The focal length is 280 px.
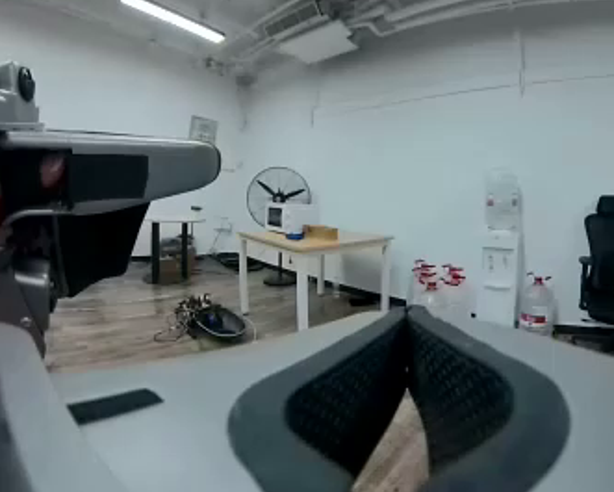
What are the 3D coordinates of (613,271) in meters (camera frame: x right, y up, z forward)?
(1.967, -0.332, 1.185)

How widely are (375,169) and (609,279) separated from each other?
2325 millimetres

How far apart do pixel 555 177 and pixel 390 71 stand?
6.717 feet

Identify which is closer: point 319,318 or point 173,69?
point 319,318

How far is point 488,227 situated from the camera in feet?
6.138

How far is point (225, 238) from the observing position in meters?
4.865

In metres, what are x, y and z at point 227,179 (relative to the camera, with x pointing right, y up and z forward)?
(-1.340, 1.042, 4.750)

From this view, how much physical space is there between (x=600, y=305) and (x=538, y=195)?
975 mm

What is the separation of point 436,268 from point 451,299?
48.9cm

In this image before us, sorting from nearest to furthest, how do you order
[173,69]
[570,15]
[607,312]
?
[607,312], [570,15], [173,69]

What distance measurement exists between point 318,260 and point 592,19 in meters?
3.833

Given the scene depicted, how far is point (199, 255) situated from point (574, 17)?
559.7 cm

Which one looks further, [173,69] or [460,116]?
[173,69]

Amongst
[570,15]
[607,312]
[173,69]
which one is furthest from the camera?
[173,69]

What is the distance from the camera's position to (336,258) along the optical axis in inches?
131.17

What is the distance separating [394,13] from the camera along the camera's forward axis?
1.837 m

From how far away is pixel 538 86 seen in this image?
1.476m

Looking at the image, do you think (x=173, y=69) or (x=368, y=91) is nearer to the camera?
(x=368, y=91)

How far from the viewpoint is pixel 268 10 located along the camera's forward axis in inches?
113.01

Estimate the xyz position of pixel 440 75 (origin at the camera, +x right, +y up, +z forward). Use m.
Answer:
(1.194, 1.623, 2.124)

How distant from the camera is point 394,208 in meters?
2.657

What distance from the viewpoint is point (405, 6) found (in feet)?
5.984

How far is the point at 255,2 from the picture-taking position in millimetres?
2744
